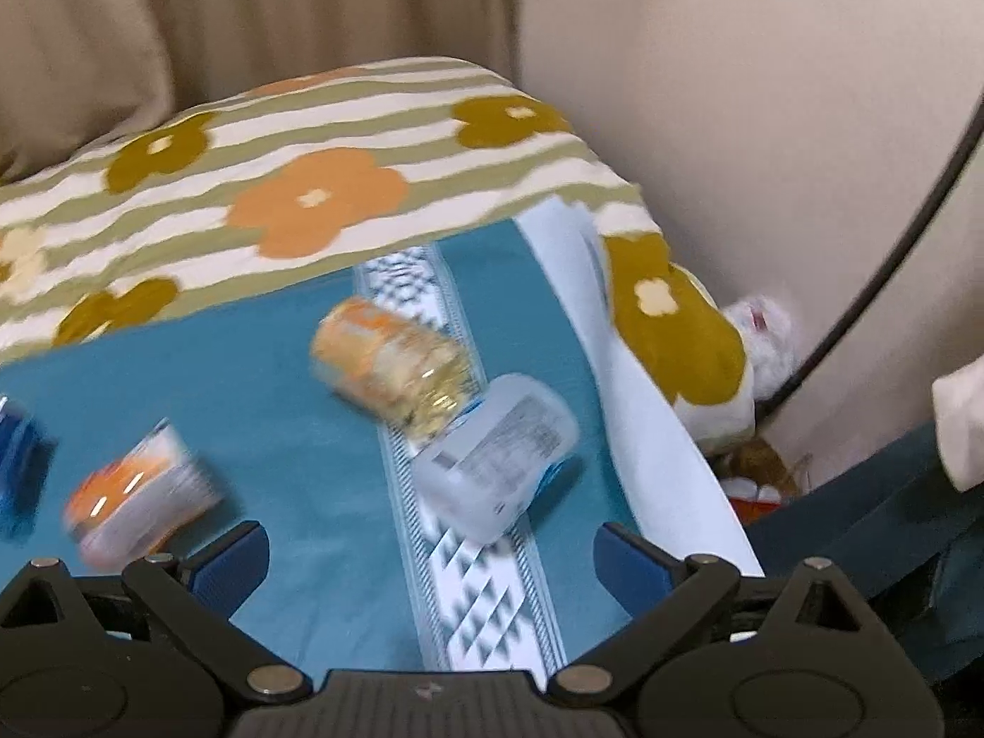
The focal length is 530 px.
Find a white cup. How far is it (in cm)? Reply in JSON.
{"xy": [497, 454], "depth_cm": 23.2}
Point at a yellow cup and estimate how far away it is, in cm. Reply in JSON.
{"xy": [399, 367], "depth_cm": 27.0}
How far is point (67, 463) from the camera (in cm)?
31.5
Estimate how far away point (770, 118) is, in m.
0.48
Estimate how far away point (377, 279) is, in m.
0.38
